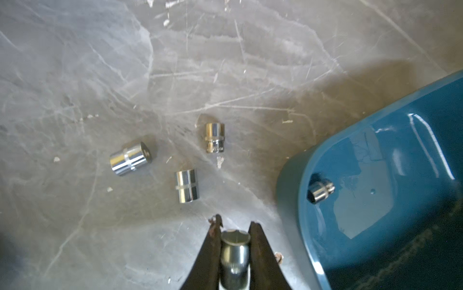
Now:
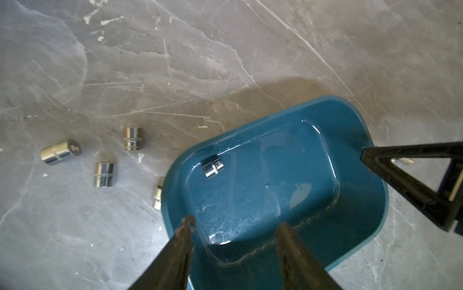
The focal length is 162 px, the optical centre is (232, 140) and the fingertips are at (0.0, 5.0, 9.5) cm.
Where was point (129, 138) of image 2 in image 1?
[212, 137]
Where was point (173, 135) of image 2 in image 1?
[254, 134]
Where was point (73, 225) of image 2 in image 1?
[145, 254]
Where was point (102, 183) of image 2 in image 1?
[187, 196]
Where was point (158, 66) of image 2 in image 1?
[231, 51]
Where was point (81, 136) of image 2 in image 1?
[149, 138]
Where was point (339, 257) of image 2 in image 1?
out of view
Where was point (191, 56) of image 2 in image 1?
[266, 39]
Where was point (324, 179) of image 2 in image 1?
[439, 182]
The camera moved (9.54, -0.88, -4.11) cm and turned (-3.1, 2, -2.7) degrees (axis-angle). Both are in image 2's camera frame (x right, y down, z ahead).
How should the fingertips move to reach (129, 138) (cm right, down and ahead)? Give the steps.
In image 1: (212, 137)
Lens distortion: small
Without the rotation = (212, 137) rotated by (3.1, -2, 2.7) degrees = (207, 127)
Disparity in x = 207 - 129 = 78 px
Pixels from centre = 207 - 232 = -25 px
Depth = (focal length * move right - pixels from centre * move ahead) / disparity = (162 * 9.54 - (-25) * (-4.11)) / 78 = (1545.48 - 102.75) / 78 = 1442.73 / 78 = 18.5 cm
Right of the camera = (x - centre x) * depth / focal length = (129 - 232) * 18.5 / 162 = -11.8 cm
Down from the camera = (y - centre y) * depth / focal length = (138 - 140) * 18.5 / 162 = -0.2 cm
Offset = (right, down, depth) - fingertips = (-11.8, -0.2, 18.5) - (0.0, 5.0, 9.5) = (-11.8, -5.2, 9.0) cm
Between the fingers? no
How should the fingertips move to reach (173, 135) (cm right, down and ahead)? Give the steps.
In image 1: (254, 134)
Lens distortion: small
Without the rotation = (254, 134) rotated by (3.1, -2, 2.7) degrees = (249, 126)
Disparity in x = 249 - 173 = 76 px
Pixels from centre = 249 - 232 = 17 px
Depth = (focal length * move right - pixels from centre * move ahead) / disparity = (162 * 9.54 - 17 * (-4.11)) / 76 = (1545.48 - (-69.87)) / 76 = 1615.35 / 76 = 21.3 cm
Right of the camera = (x - centre x) * depth / focal length = (173 - 232) * 21.3 / 162 = -7.8 cm
Down from the camera = (y - centre y) * depth / focal length = (135 - 140) * 21.3 / 162 = -0.7 cm
Offset = (right, down, depth) - fingertips = (-7.8, -0.7, 21.3) - (0.0, 5.0, 9.5) = (-7.8, -5.7, 11.8) cm
Between the fingers? no
